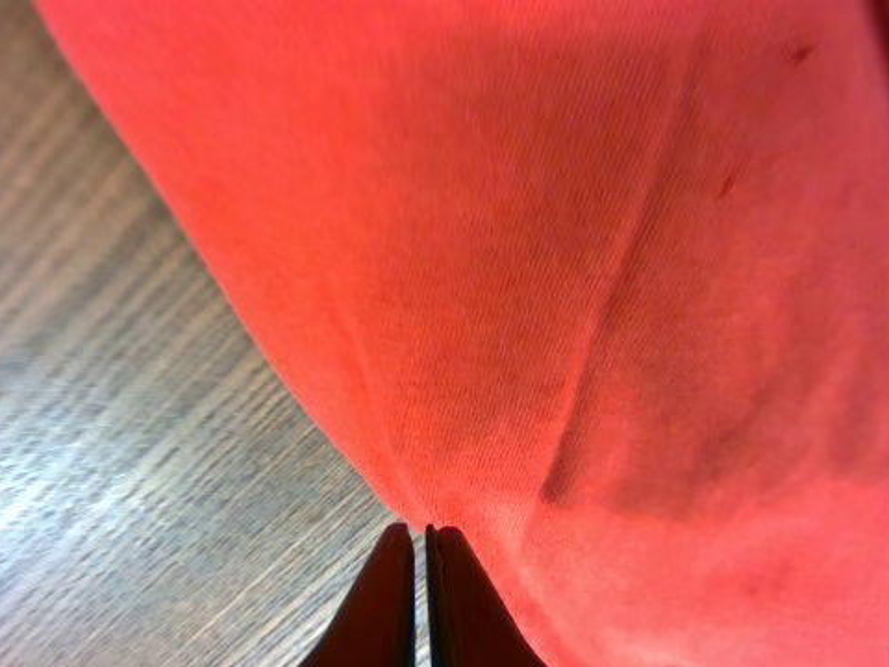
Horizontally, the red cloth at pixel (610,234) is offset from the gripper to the right.
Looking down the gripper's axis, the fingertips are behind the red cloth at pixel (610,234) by 3.9 centimetres.
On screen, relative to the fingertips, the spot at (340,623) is lower.
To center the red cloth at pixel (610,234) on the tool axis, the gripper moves 3.3 centimetres to the right and 4.1 centimetres up.
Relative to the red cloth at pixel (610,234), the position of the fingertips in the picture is lower.
